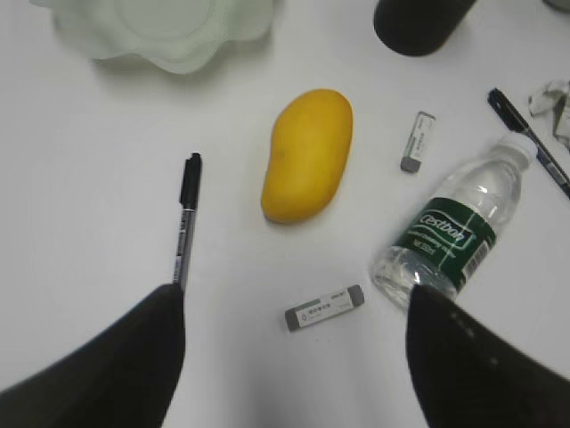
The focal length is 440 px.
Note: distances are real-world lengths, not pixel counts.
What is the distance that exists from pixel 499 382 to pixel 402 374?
11.23 inches

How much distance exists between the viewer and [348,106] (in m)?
0.35

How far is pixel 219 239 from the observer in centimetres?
35.7

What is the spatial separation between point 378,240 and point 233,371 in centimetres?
15.4

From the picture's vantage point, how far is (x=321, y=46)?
0.42 meters

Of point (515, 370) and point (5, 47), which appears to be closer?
point (515, 370)

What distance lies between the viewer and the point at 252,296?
1.132 ft

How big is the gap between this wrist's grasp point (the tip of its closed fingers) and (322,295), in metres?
0.23

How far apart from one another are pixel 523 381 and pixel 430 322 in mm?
28

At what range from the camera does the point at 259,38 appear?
0.42 m

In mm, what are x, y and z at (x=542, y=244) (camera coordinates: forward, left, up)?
(377, -217, -39)

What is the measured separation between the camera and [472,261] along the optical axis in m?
0.30

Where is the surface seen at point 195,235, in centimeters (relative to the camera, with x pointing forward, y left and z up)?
(35.7, 7.7, -3.0)

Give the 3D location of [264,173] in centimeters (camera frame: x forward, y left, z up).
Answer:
(37.9, 2.2, 2.3)

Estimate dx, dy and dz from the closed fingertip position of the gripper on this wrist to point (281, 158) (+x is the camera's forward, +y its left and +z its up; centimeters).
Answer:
(20.1, 0.8, 6.3)

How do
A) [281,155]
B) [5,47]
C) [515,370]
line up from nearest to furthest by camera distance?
1. [515,370]
2. [281,155]
3. [5,47]

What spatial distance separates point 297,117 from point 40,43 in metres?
0.26

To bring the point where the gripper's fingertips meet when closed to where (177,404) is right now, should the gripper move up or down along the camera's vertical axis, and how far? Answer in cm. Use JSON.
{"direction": "down", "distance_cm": 11.5}

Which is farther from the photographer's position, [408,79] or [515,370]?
[408,79]

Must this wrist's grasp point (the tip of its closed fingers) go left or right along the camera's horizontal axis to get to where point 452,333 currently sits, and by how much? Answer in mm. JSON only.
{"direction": "right", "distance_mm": 32}

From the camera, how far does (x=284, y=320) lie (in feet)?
1.12

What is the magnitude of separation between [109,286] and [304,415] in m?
0.18

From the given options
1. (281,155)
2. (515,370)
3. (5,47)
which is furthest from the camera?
(5,47)

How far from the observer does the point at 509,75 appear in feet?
1.41

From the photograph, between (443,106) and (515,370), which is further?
(443,106)

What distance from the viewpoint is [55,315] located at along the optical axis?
13.03 inches

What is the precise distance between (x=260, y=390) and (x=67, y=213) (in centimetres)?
20.6
